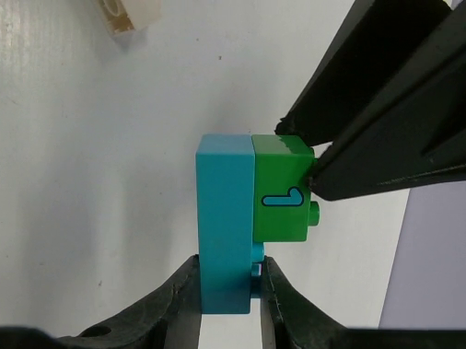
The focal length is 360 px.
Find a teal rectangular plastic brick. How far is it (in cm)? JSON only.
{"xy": [225, 157], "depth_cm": 11.3}
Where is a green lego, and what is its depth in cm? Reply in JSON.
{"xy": [285, 211], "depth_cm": 12.2}
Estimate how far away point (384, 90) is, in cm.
10.4
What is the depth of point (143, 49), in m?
0.227
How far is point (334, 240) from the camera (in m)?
0.448
